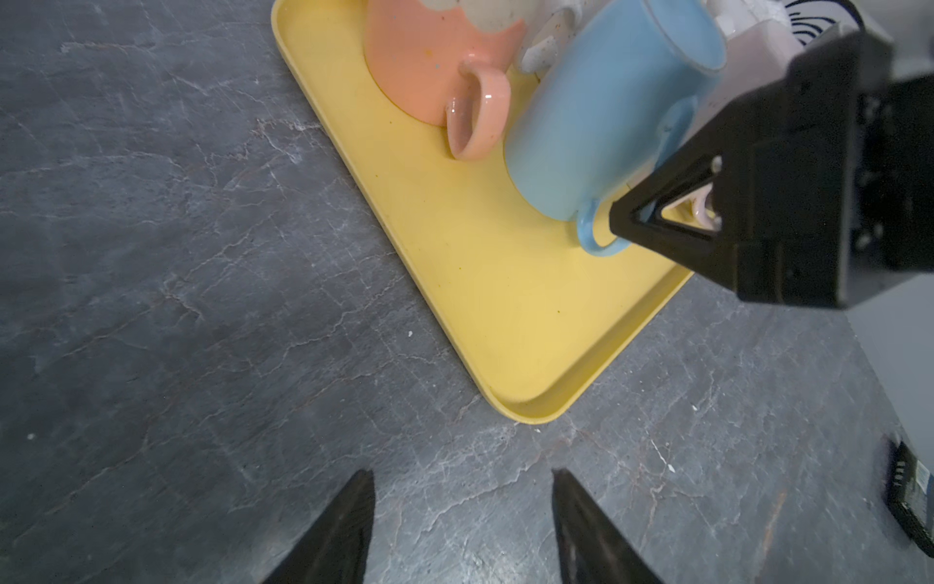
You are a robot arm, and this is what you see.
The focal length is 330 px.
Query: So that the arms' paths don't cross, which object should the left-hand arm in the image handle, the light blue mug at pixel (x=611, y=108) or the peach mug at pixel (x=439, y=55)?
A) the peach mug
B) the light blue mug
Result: A)
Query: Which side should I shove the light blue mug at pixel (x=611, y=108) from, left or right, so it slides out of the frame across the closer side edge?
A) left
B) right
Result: A)
